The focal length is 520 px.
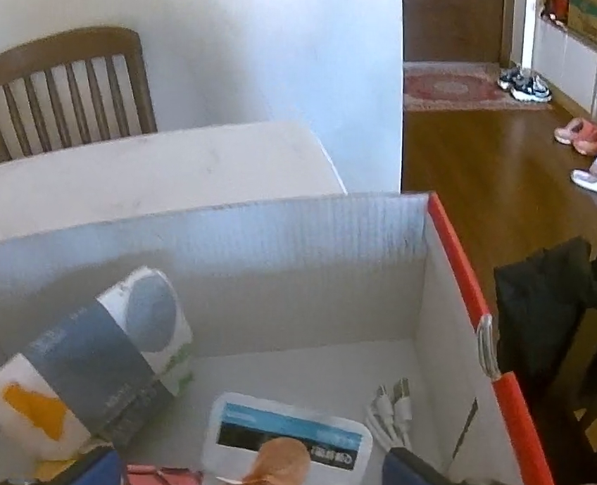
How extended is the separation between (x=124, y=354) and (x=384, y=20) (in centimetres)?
112.8

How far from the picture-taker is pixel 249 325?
1.006 feet

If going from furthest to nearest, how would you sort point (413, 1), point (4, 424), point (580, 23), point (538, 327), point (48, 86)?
point (413, 1), point (580, 23), point (48, 86), point (538, 327), point (4, 424)

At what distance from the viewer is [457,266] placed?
0.220m

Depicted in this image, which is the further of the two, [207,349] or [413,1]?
[413,1]

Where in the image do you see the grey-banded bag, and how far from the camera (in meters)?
(96, 367), 0.229 meters

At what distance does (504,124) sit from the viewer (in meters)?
2.275

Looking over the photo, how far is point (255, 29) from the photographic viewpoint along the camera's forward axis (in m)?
1.150

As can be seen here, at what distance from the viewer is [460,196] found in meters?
1.814

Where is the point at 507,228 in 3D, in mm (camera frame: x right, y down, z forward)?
(700, -67, 1664)

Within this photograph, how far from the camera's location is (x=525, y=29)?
8.359 feet

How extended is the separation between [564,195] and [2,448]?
198.2 centimetres

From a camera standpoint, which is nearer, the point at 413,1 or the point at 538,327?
the point at 538,327

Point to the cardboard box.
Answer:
(465, 289)

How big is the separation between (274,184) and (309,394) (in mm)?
236

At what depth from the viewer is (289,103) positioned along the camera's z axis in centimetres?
126.9

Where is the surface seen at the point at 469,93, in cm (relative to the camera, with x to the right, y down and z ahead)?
(87.2, -78.1, 252.4)

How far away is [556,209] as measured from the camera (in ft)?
5.708

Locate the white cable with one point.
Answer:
(391, 409)

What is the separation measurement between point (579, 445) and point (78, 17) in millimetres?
1264
